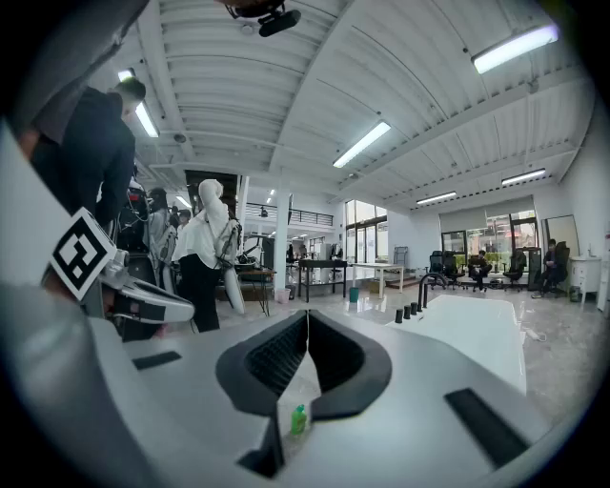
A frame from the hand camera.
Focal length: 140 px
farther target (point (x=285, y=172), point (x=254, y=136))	point (x=285, y=172)
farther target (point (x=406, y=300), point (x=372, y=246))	point (x=372, y=246)
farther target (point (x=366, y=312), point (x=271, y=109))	point (x=366, y=312)
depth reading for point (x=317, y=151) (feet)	8.2
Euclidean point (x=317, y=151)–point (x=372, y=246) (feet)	14.0
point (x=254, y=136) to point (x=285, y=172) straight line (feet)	3.8
